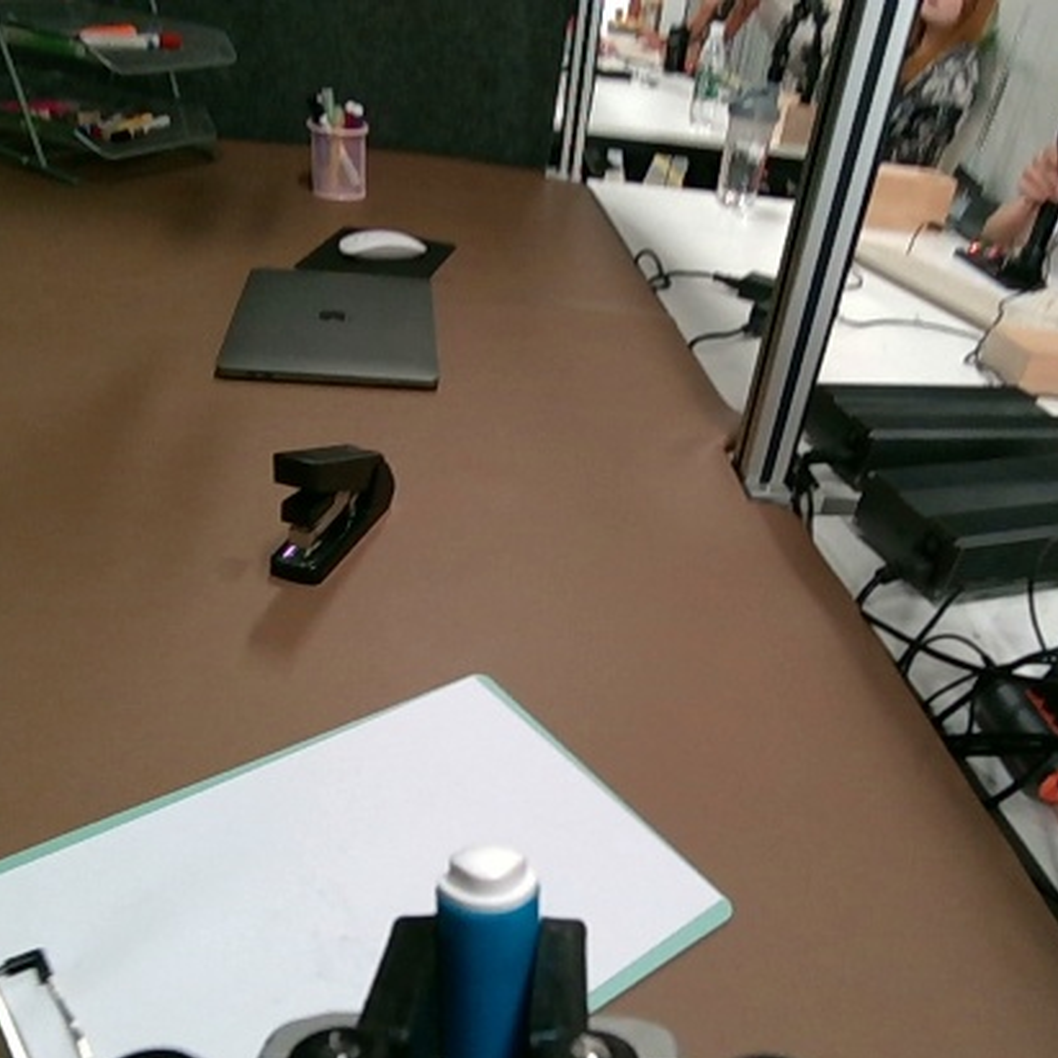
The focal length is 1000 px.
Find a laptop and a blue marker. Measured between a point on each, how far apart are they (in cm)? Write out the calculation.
Laptop: pixel (305, 323), depth ≈ 105.2 cm
Blue marker: pixel (487, 889), depth ≈ 14.9 cm
Difference in the image plane ≈ 44.1 cm
Depth difference = 105.2 − 14.9 = 90.3 cm
Straight-line distance = √(difference in the image plane² + depth difference²) = √(44.1² + 90.3²) = 100.5 cm
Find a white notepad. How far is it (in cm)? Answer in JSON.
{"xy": [225, 912], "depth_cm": 46.0}
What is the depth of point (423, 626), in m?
0.661
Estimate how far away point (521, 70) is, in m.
1.811
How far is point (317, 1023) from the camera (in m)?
0.139
